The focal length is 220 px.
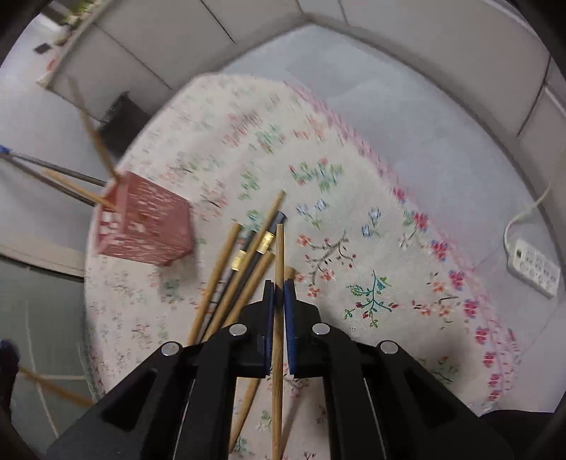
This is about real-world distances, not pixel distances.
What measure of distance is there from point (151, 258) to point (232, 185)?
131mm

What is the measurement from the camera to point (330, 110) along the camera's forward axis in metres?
0.23

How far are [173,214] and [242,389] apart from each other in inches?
7.88

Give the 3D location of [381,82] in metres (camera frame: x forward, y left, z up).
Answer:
(0.493, -0.312, 0.462)

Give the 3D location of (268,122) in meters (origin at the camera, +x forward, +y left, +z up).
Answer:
(0.243, 0.014, 0.137)

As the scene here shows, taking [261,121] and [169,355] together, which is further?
[261,121]

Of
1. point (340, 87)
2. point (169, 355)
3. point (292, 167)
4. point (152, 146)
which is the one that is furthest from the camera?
point (340, 87)

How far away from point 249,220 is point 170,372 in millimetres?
173

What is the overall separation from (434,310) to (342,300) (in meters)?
0.08

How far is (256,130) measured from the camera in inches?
9.71

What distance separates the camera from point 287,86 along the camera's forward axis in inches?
9.78

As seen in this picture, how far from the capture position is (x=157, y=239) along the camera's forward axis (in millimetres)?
193

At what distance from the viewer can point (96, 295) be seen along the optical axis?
330 millimetres

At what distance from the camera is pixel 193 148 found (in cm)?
27.9

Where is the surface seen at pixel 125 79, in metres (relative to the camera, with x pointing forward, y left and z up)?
(0.659, 0.757, 0.758)

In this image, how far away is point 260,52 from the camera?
0.80 meters

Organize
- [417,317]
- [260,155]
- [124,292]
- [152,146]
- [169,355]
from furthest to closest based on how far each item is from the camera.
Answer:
1. [152,146]
2. [124,292]
3. [260,155]
4. [417,317]
5. [169,355]

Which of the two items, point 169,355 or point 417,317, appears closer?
point 169,355

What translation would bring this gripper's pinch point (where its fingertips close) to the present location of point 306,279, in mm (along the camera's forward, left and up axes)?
(49, -22, -1)

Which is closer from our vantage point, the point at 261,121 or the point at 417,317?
the point at 417,317

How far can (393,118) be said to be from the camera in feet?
1.49

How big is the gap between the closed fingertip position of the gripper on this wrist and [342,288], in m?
0.06

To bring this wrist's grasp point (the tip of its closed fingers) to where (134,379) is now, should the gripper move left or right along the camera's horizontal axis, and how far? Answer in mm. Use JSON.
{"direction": "left", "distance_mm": 48}

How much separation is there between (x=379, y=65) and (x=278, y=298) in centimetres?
79.7

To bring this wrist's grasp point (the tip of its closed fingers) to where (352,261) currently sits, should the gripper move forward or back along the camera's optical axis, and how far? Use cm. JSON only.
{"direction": "forward", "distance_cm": 3.6}

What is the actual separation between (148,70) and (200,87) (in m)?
0.79

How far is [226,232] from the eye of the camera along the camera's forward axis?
8.79 inches
